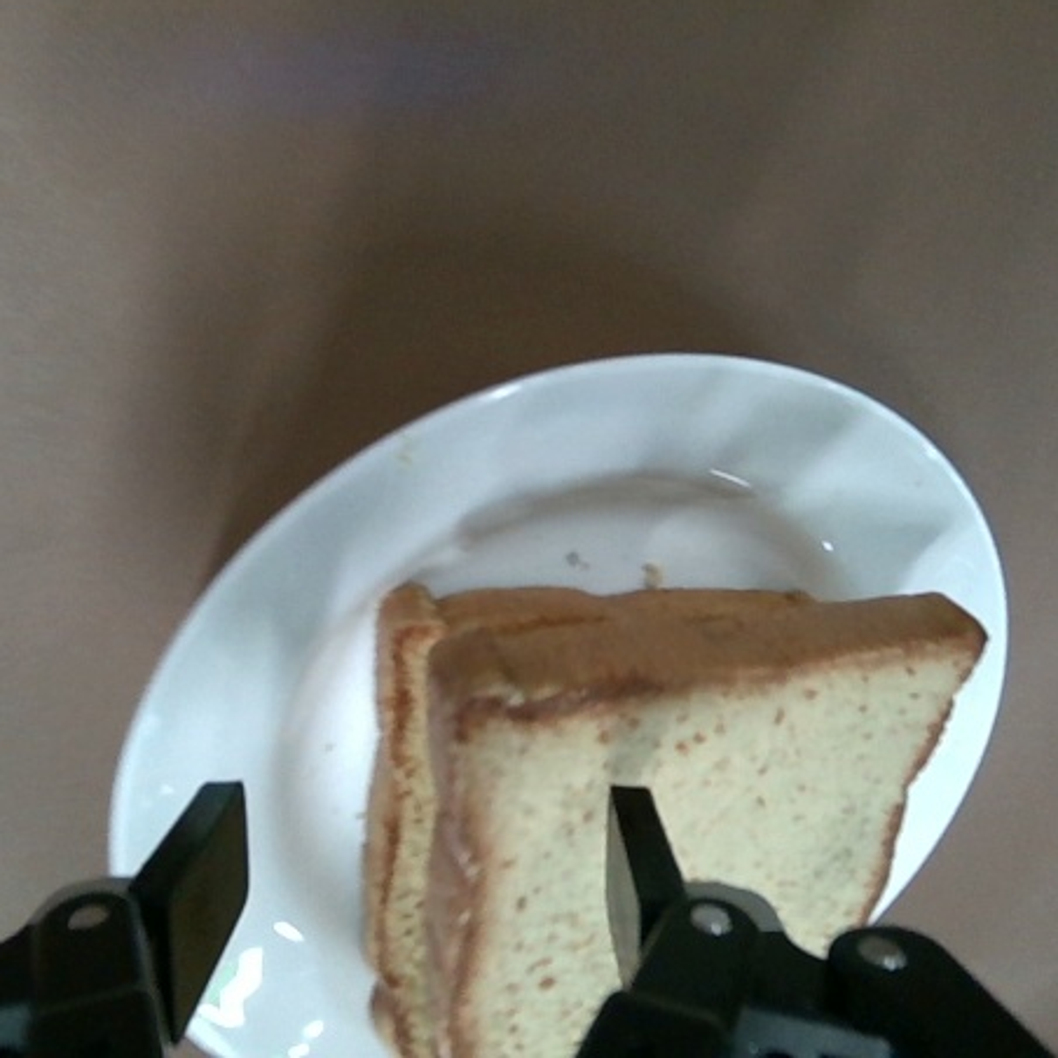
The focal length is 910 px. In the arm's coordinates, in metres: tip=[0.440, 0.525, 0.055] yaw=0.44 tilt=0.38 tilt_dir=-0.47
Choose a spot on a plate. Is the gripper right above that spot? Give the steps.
Plate: pixel (677, 471)
Where the gripper would land: (429, 817)
Gap right in the image ≈ 0.064 m
Gap up in the image ≈ 0.046 m
Image right, in the arm's axes = (cos(yaw), sin(yaw)) = (cos(0.44), sin(0.44)) = (0.905, 0.426)
Image up, in the arm's axes = (-sin(yaw), cos(yaw)) = (-0.426, 0.905)
Move = gap right × image right + gap up × image up = 0.064 × (0.905, 0.426) + 0.046 × (-0.426, 0.905) = (0.038, 0.069) m
Goal = tip + move = (0.440, 0.525) + (0.038, 0.069) = (0.478, 0.594) m
Length of the move = √(0.038² + 0.069²) = 0.079 m
Lined up (within 0.02 m)? 0.079 ≥ 0.02, so no
